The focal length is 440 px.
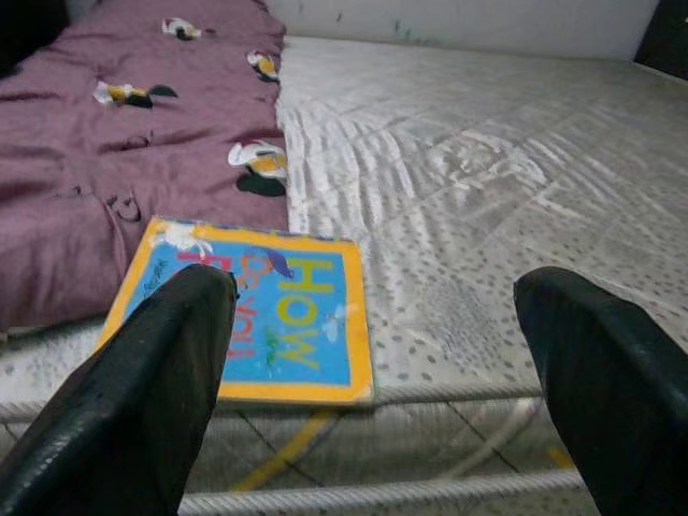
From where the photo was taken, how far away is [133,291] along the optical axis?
1.071 feet

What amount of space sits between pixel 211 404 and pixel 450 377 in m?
0.275

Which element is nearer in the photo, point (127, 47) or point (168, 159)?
point (168, 159)

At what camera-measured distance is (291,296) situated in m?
0.356

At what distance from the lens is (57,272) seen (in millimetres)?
317

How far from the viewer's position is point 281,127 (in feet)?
2.371

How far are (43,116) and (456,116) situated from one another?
2.242ft

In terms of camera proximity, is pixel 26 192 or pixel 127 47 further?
pixel 127 47

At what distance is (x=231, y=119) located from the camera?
646 mm

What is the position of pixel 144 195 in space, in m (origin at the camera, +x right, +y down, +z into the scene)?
(-0.178, -0.051, 0.396)

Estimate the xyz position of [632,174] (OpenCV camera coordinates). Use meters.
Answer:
(0.456, -0.121, 0.687)

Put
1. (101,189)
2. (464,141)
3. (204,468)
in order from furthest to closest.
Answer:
(464,141) > (101,189) > (204,468)

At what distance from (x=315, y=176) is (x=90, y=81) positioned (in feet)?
1.579

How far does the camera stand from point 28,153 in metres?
0.502

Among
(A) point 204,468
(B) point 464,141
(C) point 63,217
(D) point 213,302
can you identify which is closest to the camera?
(D) point 213,302

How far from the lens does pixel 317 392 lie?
0.975ft

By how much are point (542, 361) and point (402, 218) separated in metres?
0.428

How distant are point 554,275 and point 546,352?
0.051 feet

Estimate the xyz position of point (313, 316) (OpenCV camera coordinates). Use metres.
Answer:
(-0.023, 0.051, 0.345)

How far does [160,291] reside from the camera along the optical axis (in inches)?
3.11

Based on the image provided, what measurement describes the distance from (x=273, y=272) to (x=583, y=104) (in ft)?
3.131

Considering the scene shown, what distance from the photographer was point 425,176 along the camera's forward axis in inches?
24.18

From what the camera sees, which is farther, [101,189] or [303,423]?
[101,189]
